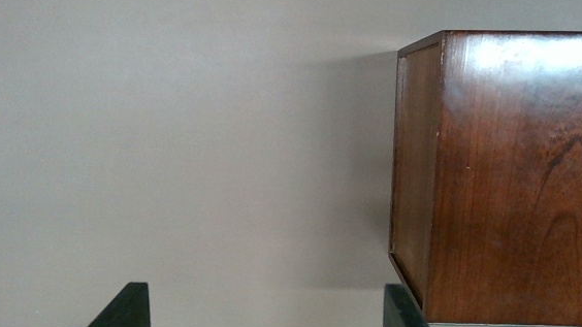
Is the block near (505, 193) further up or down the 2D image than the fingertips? The block near (505, 193) is further up in the 2D image.
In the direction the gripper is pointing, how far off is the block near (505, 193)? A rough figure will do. Along the tool axis, the block near (505, 193) sits beyond the tool tip by 29 centimeters.
